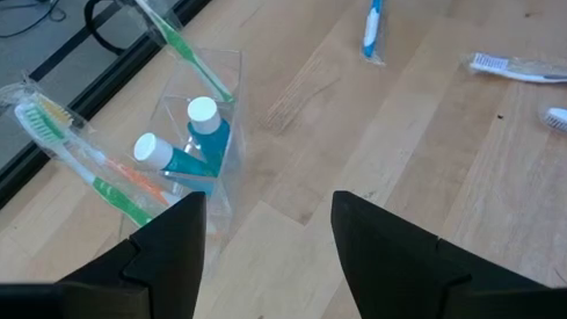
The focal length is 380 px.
> Ignore everything else; how wide is the small blue bottle at pixel [208, 127] in cm? Reply in plain English.
Around 2.8 centimeters, I'd say.
> I'm curious how long the small blue bottle at pixel [208, 127] is. (Unit: cm) Reply in plain English.
Around 4.9 centimeters long.
> What's the straight distance from the green toothbrush at pixel [42, 129] over to the small blue bottle at pixel [208, 127] in cm? Reply in plain English.
Somewhere around 12.0 centimeters.
> Who's farther from the camera here, the small blue bottle at pixel [208, 127] or the green toothbrush at pixel [42, 129]? Reply in plain English.
Looks like the small blue bottle.
